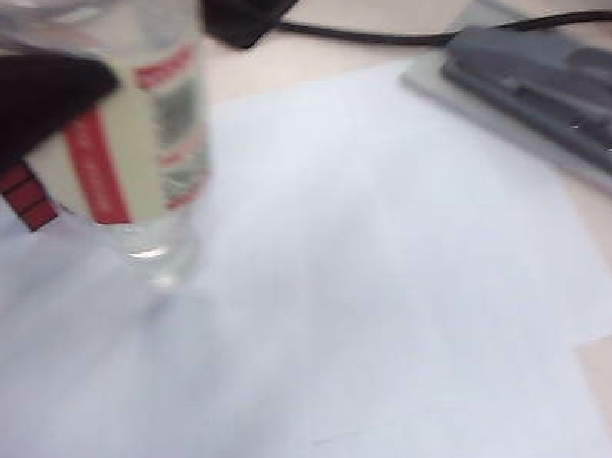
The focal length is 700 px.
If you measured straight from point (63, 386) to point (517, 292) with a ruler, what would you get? ~0.239 meters.
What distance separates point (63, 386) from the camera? ~0.356 meters.
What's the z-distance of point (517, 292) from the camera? ~0.363 meters.
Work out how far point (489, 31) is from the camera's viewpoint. ~0.412 meters.
